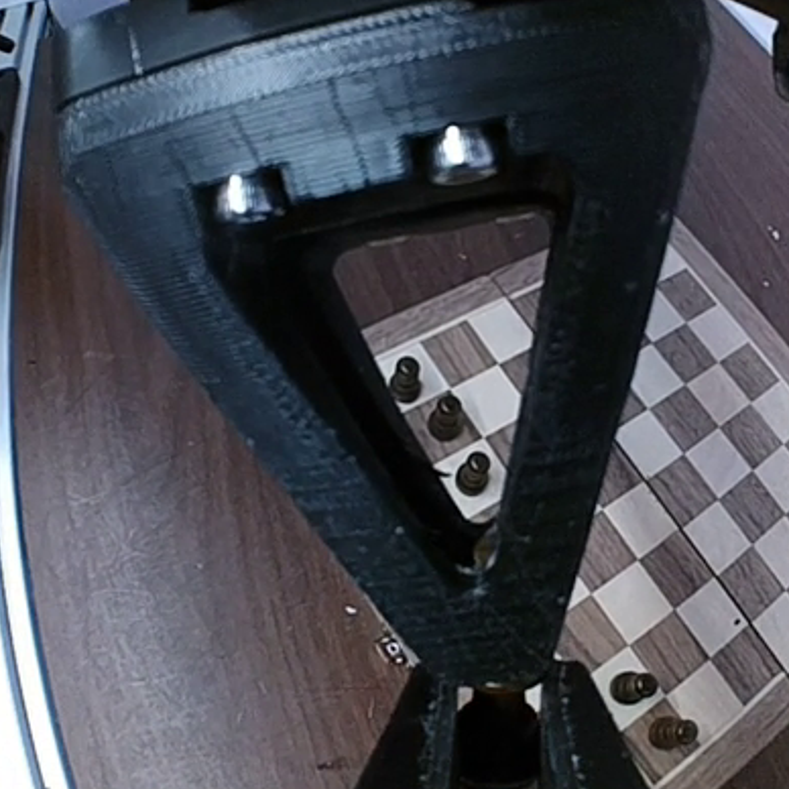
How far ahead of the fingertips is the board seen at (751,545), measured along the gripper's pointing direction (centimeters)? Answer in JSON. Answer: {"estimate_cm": 19.1}
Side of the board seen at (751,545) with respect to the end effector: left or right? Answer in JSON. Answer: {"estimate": "right"}
